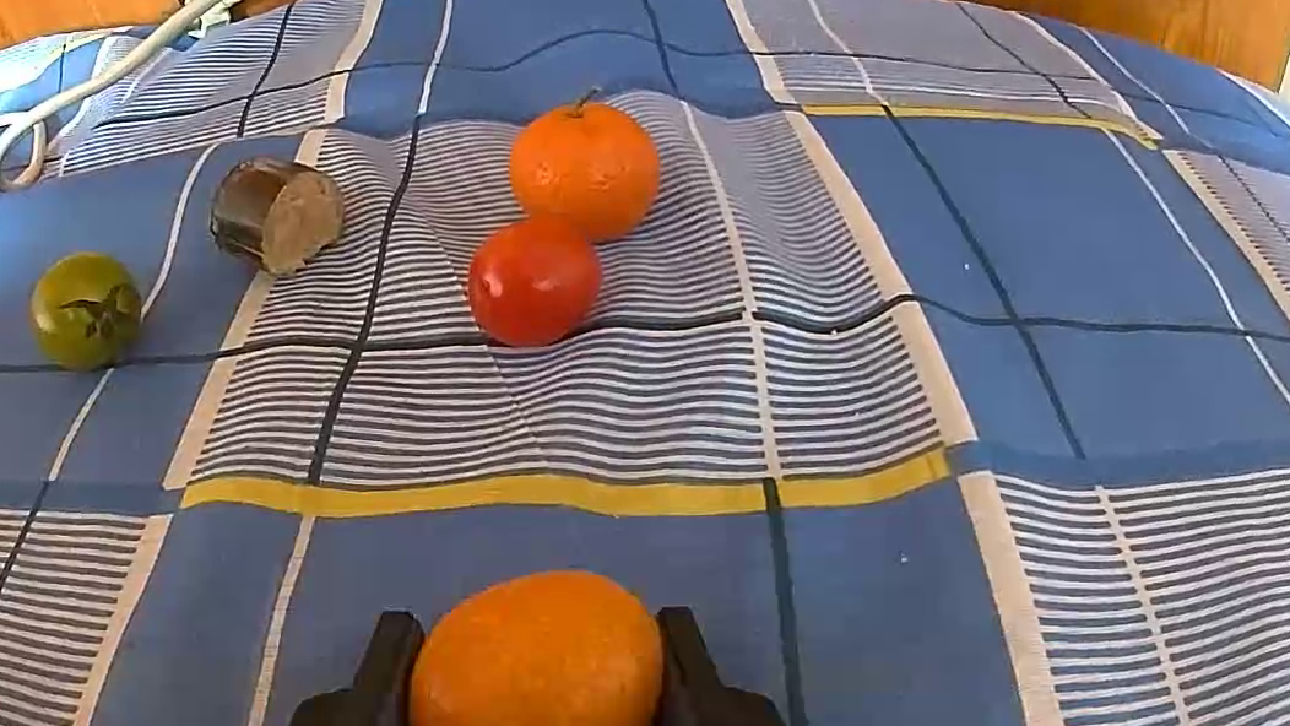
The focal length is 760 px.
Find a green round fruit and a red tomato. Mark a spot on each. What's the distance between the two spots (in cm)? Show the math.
Green round fruit: pixel (82, 302), depth ≈ 17.4 cm
Red tomato: pixel (532, 275), depth ≈ 16.1 cm
Offset across the image ≈ 12.0 cm
Depth offset = 17.4 − 16.1 = 1.3 cm
Straight-line distance = √(offset across the image² + depth offset²) = √(12.0² + 1.3²) = 12.1 cm
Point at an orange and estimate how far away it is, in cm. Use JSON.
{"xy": [538, 678], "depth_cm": 9.6}
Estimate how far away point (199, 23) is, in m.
0.352
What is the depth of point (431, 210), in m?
0.212
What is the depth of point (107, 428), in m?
0.172
